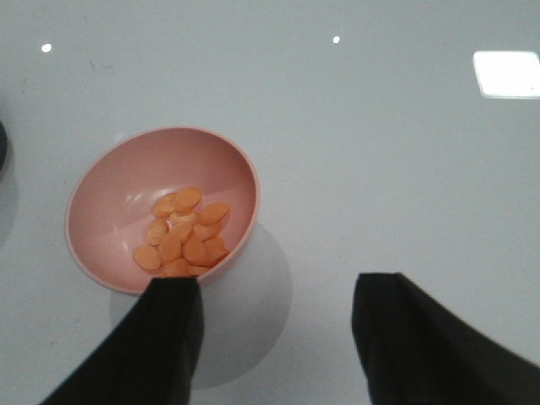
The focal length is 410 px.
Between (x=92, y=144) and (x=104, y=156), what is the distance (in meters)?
0.099

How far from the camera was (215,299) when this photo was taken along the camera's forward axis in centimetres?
30.5

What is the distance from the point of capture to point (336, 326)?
0.954ft

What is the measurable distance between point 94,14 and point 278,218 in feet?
1.235

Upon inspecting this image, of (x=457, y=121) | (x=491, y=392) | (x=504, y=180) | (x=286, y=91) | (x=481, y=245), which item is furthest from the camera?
(x=286, y=91)

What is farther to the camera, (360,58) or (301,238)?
(360,58)

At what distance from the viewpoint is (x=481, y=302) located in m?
0.294

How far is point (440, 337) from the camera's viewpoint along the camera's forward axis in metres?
0.081

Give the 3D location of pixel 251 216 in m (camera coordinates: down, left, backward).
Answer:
(0.016, 0.011, -0.280)

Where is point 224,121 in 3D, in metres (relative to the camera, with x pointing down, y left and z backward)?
(-0.070, 0.041, -0.404)

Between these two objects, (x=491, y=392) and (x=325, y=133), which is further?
(x=325, y=133)

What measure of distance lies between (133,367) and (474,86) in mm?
423

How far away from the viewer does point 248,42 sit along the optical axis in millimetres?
469

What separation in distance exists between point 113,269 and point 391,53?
0.346m

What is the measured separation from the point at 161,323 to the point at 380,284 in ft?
0.179

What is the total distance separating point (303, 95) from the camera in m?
0.417

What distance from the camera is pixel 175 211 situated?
33.6 centimetres

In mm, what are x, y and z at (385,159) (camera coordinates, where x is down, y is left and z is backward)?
(-29, -104, -367)

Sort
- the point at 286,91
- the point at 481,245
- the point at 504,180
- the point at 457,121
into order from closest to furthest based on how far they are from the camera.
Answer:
the point at 481,245, the point at 504,180, the point at 457,121, the point at 286,91

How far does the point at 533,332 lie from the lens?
281mm

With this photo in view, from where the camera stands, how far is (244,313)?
0.299m

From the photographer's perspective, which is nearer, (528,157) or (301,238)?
(301,238)

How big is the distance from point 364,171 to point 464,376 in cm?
29.8
